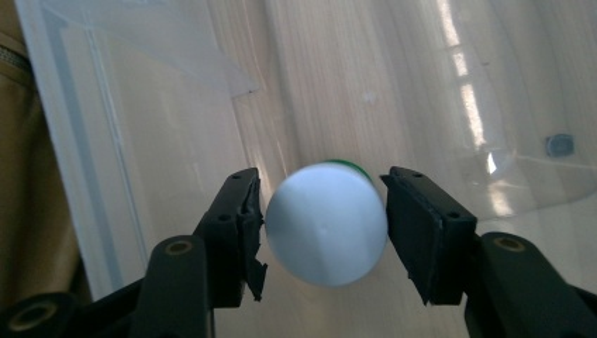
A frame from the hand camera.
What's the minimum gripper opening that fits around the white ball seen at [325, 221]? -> 3.3 cm.
